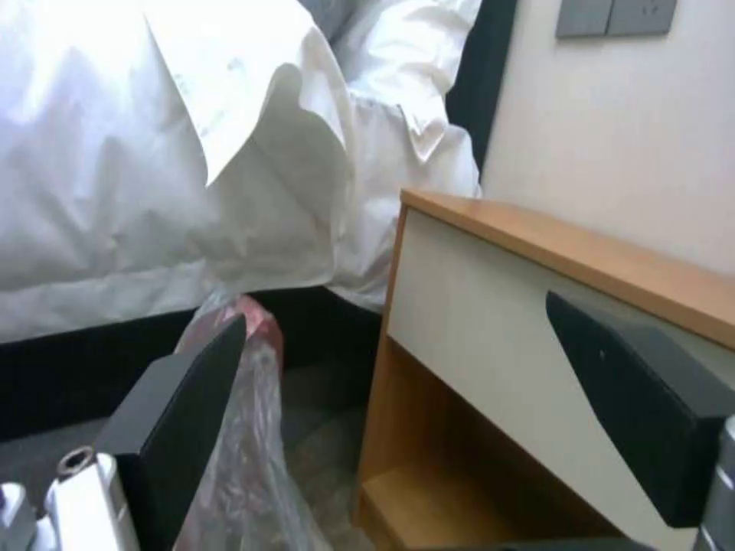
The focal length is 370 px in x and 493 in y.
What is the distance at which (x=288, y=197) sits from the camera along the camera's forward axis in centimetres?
43.1

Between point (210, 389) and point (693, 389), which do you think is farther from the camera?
point (210, 389)

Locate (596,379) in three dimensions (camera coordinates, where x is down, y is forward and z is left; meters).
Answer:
(0.020, 0.098, -0.060)

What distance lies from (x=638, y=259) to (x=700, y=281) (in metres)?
0.061

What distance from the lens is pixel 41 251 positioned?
310mm

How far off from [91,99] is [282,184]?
0.179 meters

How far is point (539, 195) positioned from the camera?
722mm

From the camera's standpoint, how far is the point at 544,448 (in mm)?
390

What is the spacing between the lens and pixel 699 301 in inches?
11.91

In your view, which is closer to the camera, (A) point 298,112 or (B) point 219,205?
(A) point 298,112

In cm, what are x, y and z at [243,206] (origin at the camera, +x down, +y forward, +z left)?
(-6.0, 41.1, 13.9)

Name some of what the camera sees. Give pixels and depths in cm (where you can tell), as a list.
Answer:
- wall (613, 129): 61.8 cm
- table (529, 306): 39.1 cm
- bag (246, 428)

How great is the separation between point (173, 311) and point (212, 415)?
340 mm

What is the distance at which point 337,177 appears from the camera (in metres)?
0.397

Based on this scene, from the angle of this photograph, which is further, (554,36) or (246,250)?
(554,36)

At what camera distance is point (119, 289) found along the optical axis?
0.363 meters

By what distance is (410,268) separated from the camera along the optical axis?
0.526m

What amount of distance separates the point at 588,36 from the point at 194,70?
0.641 metres
